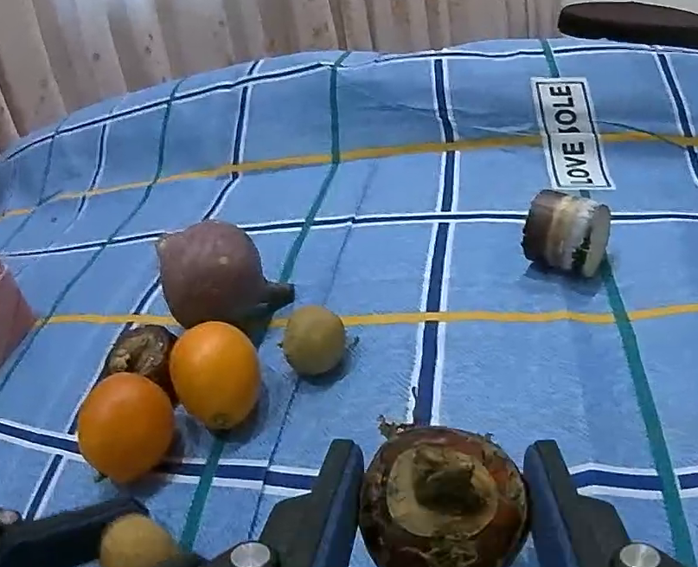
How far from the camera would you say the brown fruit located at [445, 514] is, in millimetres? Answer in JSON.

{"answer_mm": 98}

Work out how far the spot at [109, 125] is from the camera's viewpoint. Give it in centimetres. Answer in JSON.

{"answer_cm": 44.4}

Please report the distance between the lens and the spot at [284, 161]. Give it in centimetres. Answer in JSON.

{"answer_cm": 36.7}

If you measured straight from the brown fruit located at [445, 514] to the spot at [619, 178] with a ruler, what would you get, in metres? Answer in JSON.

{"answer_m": 0.252}

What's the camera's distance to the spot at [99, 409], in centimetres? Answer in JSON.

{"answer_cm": 17.3}

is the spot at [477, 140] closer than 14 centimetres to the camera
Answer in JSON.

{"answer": false}

